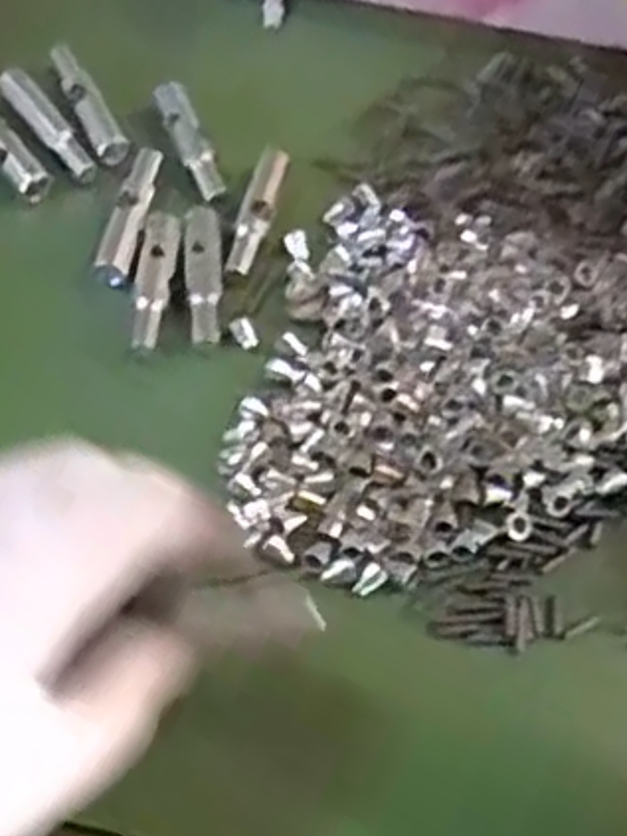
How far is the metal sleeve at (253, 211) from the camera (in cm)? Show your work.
Endpoints: (277, 147), (236, 275)
Physical size: about 4.5 cm
Size in the image = sqrt((277 - 236)^2 + (275 - 147)^2) = 134 px
Focal length: about 1140 px
Distance = focal length * physical size / size in the image = 1140 * 4.5 / 134 = 38.3 cm
